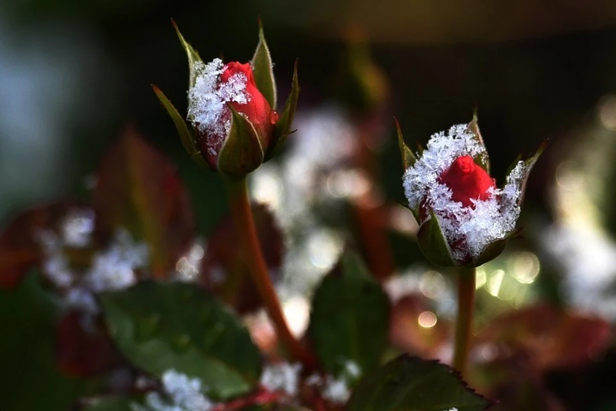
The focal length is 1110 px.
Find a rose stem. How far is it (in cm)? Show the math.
Position in the image: (261, 268)
Endpoints: (228, 178), (306, 367)
Size in the image = sqrt((306 - 228)^2 + (367 - 178)^2) = 204 px
Actual size: about 4.0 cm
Depth = focal length * actual size / size in the image = 1110 * 4.0 / 204 = 21.8 cm
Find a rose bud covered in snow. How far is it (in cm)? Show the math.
Position in the image: (232, 111)
Endpoints: (228, 63), (239, 174)
Size in the image = sqrt((239 - 228)^2 + (174 - 63)^2) = 112 px
Actual size: about 1.9 cm
Depth = focal length * actual size / size in the image = 1110 * 1.9 / 112 = 18.8 cm
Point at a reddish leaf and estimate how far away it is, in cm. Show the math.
Position in the image: (144, 201)
Endpoints: (116, 143), (175, 262)
Size in the image = sqrt((175 - 116)^2 + (262 - 143)^2) = 133 px
Actual size: about 3.2 cm
Depth = focal length * actual size / size in the image = 1110 * 3.2 / 133 = 26.7 cm
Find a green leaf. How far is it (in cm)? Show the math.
Position in the image: (184, 336)
Endpoints: (101, 296), (260, 373)
Size in the image = sqrt((260 - 101)^2 + (373 - 296)^2) = 177 px
Actual size: about 3.7 cm
Depth = focal length * actual size / size in the image = 1110 * 3.7 / 177 = 23.2 cm
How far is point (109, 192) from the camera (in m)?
0.265
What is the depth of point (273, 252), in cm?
26.6
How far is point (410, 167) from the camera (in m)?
0.193
